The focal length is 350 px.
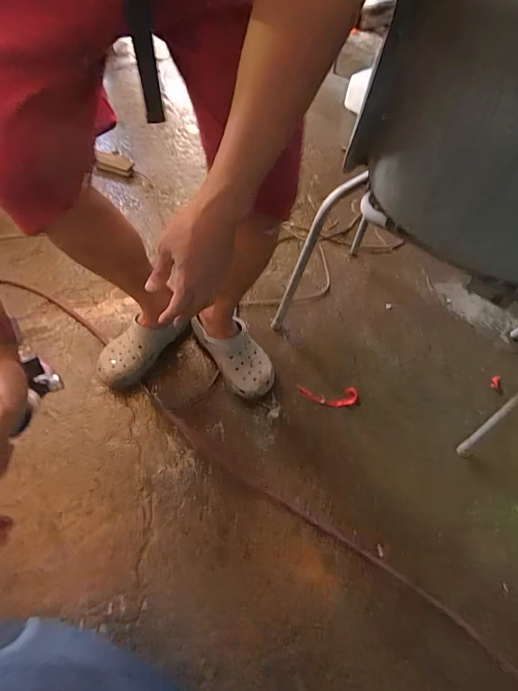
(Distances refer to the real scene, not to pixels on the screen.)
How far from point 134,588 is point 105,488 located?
0.627ft

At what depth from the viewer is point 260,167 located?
0.38 metres

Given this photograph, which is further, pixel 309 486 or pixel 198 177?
pixel 198 177

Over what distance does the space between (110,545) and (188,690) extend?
26.6 cm

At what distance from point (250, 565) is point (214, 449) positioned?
0.24 meters

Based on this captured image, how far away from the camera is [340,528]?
712 millimetres

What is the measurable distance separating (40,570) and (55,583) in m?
0.04

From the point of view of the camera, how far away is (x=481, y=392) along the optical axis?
887mm

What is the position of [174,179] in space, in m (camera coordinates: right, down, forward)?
(-0.324, -0.637, 1.348)

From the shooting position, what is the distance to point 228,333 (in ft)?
2.82

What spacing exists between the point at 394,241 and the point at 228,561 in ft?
3.33

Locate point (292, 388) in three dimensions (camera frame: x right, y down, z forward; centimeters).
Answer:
(8.4, 10.8, 88.1)

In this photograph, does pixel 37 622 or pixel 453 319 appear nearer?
pixel 37 622

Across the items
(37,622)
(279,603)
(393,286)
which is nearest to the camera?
(37,622)

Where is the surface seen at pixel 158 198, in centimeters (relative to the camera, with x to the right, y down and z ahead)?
(-35.2, -51.7, 123.0)

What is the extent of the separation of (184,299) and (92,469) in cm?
50.4

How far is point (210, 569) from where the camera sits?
67.5 cm

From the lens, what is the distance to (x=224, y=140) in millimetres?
371

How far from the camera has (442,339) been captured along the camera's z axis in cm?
100.3

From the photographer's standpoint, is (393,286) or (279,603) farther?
(393,286)

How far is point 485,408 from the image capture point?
2.736ft

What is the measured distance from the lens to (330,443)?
0.82 meters

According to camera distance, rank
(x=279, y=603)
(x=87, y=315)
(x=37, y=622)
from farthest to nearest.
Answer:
1. (x=87, y=315)
2. (x=279, y=603)
3. (x=37, y=622)
